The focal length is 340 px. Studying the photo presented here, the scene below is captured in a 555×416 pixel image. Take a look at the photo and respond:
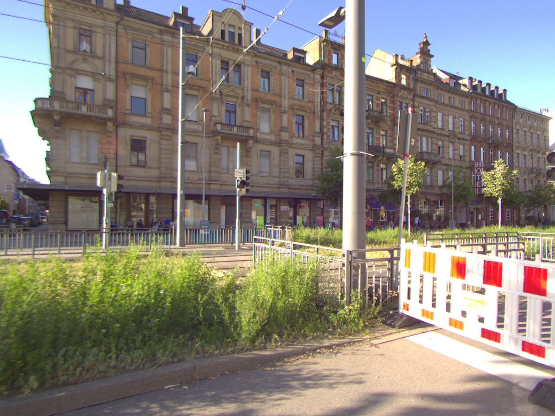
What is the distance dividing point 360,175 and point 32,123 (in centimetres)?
3039

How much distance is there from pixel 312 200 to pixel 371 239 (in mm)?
16655

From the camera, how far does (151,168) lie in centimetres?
2803

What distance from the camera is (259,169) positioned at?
32918 millimetres

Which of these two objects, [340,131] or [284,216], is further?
[284,216]

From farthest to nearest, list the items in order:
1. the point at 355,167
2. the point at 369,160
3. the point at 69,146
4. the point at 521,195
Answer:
the point at 521,195, the point at 369,160, the point at 69,146, the point at 355,167

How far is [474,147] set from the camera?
49.3 meters

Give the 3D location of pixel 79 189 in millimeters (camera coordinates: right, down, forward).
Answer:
(-14267, -1251, 25321)

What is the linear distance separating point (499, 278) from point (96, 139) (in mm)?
28545

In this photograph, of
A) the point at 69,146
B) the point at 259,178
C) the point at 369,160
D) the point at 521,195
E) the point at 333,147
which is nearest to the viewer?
the point at 69,146

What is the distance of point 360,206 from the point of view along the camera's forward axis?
16.9 feet

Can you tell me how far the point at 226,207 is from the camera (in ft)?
103

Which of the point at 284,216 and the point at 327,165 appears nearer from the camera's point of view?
the point at 327,165

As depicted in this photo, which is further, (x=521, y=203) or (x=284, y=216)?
(x=521, y=203)

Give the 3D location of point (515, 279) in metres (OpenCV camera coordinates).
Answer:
(2.38, 0.69, 3.32)

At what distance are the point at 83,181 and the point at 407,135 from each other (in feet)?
86.2

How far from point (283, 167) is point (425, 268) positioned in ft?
97.4

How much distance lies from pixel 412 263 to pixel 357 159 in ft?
5.41

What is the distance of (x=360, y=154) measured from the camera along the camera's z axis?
16.2ft

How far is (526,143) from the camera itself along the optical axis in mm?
56504

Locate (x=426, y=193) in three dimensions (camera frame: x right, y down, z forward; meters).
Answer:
(19.44, -1.85, 43.61)

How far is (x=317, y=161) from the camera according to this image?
35695 millimetres

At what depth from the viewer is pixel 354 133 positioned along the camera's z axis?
16.6 ft
